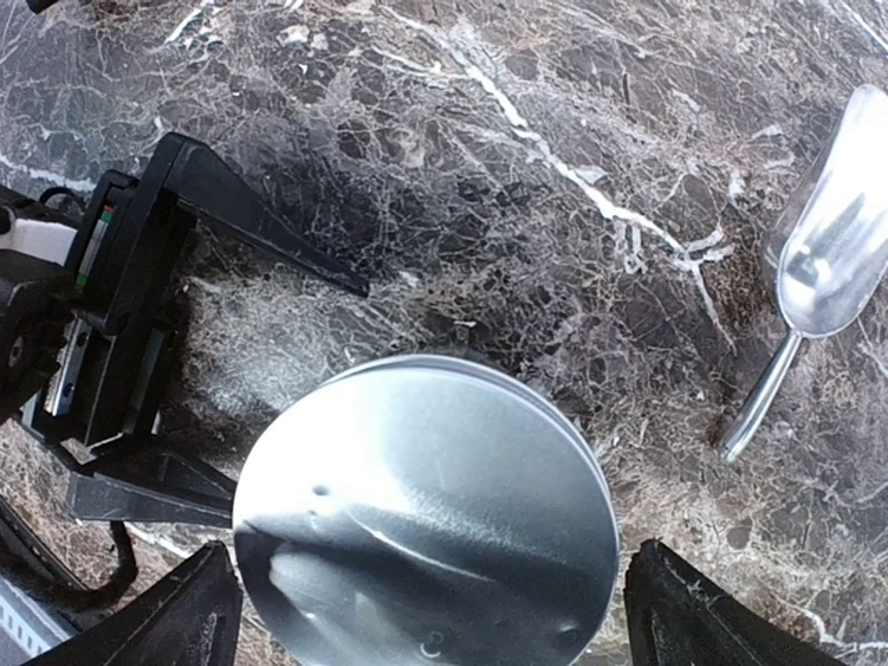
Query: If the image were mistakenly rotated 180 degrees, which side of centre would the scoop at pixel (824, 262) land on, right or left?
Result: left
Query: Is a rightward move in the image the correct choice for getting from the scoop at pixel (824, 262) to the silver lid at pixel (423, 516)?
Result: no
